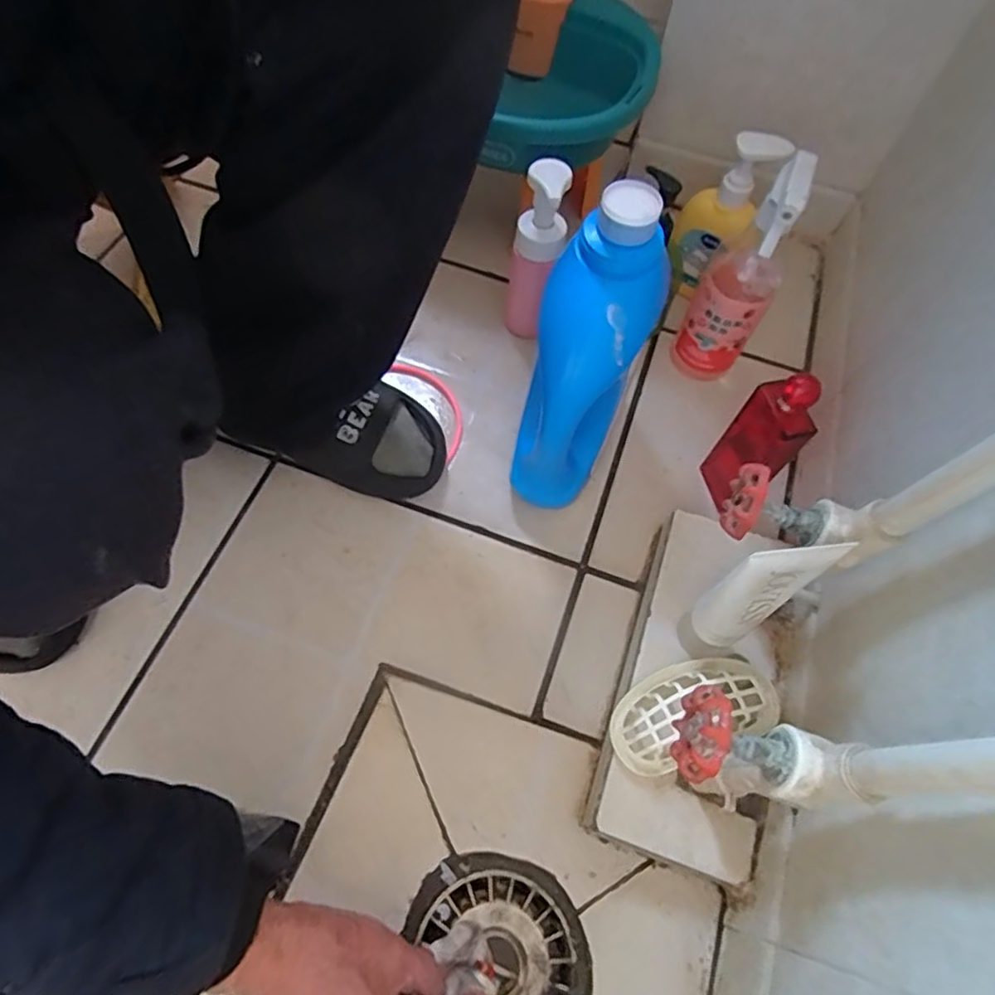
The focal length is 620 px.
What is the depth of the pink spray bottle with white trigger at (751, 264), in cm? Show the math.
Opposite edges: (814, 154), (686, 375)
Real span ≈ 23.2 cm
Span in the image = √((814 - 686)² + (375 - 154)²) = 255 px
Distance = focal length × real span / span in the image = 620 × 23.2 / 255 = 56.4 cm
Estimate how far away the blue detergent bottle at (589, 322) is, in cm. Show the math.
Opposite edges: (654, 186), (516, 494)
Real span ≈ 26.6 cm
Span in the image = √((654 - 516)² + (494 - 186)²) = 338 px
Distance = focal length × real span / span in the image = 620 × 26.6 / 338 = 48.8 cm
